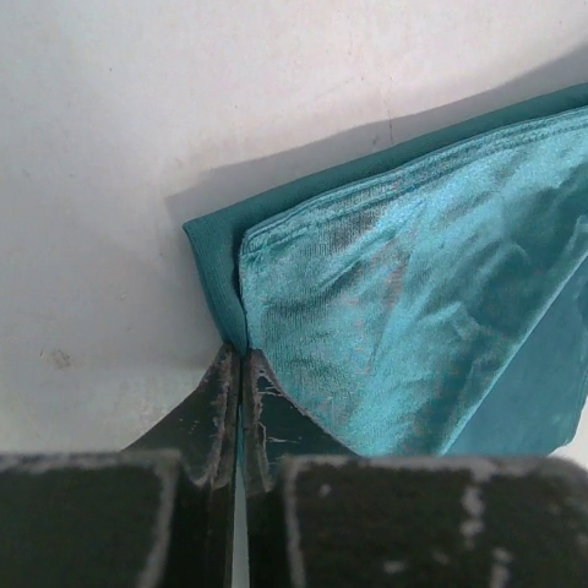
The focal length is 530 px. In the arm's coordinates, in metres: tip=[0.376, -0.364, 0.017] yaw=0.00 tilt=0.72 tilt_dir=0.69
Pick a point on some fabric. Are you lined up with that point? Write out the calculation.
Fabric: pixel (409, 275)
Going straight down, the gripper lands at: (233, 351)
Gap right in the picture: about 0.070 m
Gap up in the picture: about 0.008 m
Picture right, in the arm's axes = (cos(yaw), sin(yaw)) = (cos(0.00), sin(0.00)) = (1.000, 0.000)
Picture up, in the arm's axes = (-sin(yaw), cos(yaw)) = (0.000, 1.000)
Move = gap right * picture right + gap up * picture up = 0.070 * (1.000, 0.000) + 0.008 * (0.000, 1.000) = (0.070, 0.008) m
Goal = tip + move = (0.376, -0.364) + (0.070, 0.008) = (0.446, -0.356) m
Distance to move = sqrt(0.070^2 + 0.008^2) = 0.070 m
Lined up (within 0.02 m)? 0.070 >= 0.02, so no
